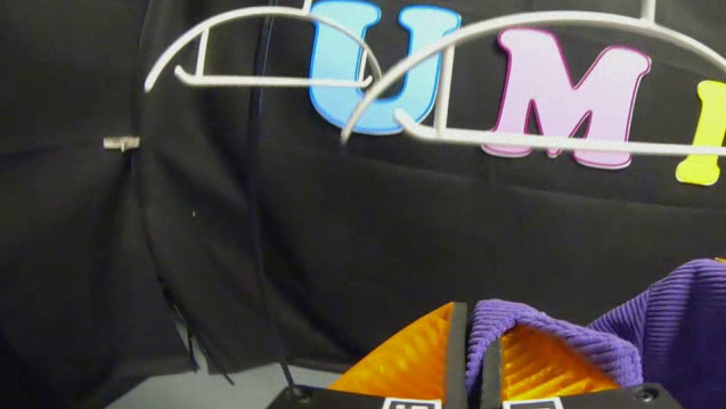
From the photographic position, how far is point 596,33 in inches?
21.14

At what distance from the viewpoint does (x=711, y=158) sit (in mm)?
546

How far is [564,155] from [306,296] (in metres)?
0.793

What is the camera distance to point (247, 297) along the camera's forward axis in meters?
1.100

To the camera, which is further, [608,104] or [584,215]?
[584,215]

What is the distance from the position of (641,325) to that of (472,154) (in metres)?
0.620

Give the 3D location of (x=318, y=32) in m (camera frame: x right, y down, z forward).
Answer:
(-0.118, -0.407, 0.708)

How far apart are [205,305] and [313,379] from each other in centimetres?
43.8

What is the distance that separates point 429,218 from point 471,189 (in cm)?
12.0

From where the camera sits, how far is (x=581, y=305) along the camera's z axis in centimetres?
79.0

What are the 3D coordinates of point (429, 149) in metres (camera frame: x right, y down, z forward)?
(0.136, -0.128, 0.737)

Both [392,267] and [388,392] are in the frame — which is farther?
[392,267]

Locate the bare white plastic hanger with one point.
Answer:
(560, 87)

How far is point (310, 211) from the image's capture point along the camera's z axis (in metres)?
0.884

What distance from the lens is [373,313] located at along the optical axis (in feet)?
3.157

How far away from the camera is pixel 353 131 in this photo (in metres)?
0.772

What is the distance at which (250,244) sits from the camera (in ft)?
3.290

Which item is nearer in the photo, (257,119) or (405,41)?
(257,119)
